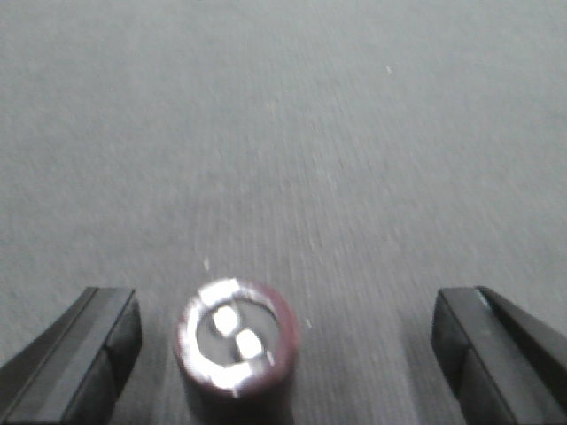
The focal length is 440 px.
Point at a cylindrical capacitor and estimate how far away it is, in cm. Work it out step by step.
Location: (236, 344)
Edges: (175, 351), (297, 351)
Size in the image = 297 - 175 = 122 px
Real size ≈ 2.6 cm
Distance from the camera = focal length · real size / size in the image = 440 · 2.6 / 122 = 9.4 cm
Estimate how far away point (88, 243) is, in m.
0.182
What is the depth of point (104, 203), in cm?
19.9
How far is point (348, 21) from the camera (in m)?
0.307
